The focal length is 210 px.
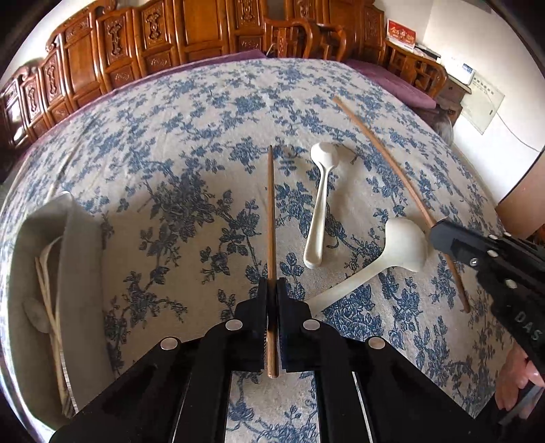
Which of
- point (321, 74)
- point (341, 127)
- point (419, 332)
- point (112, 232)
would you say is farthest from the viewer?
point (321, 74)

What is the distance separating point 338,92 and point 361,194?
0.27m

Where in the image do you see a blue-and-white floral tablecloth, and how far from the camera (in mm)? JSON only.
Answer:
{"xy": [191, 143], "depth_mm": 222}

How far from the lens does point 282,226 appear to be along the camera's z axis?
6.75 inches

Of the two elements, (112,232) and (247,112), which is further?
(247,112)

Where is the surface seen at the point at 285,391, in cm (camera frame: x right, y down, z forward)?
(0.9, 10.7, 11.0)

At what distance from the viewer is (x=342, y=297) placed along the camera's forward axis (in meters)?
0.14

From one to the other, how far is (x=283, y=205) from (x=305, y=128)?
0.423ft

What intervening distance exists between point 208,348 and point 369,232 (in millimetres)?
158

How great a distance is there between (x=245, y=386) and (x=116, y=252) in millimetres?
155

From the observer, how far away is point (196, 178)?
0.639 feet

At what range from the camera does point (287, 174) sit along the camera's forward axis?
0.20 metres

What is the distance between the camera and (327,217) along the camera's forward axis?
0.18 meters

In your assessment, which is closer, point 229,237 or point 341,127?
point 229,237

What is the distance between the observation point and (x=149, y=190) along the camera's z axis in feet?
0.61

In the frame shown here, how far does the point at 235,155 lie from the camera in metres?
0.21

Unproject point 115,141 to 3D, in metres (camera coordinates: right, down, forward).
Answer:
(-0.240, -0.138, 0.233)

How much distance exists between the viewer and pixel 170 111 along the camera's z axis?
0.873ft
